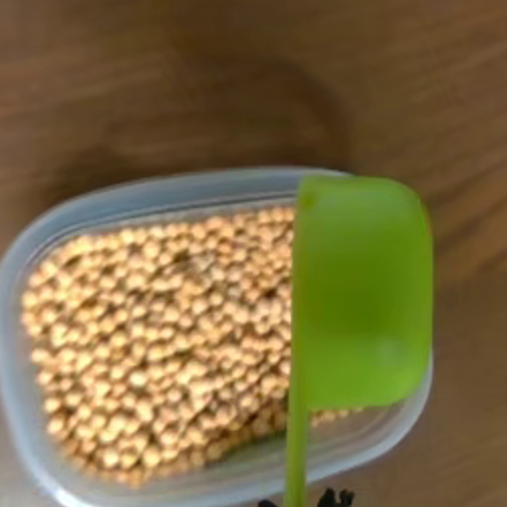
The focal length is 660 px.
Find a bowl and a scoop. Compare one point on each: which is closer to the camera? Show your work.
Bowl: at (180, 198), depth ≈ 24.2 cm
Scoop: at (364, 249), depth ≈ 10.7 cm
Comparison: 10.7 < 24.2
Closer to the camera: scoop
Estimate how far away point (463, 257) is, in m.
0.35
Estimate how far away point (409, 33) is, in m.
0.33
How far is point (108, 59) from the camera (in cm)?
29.2
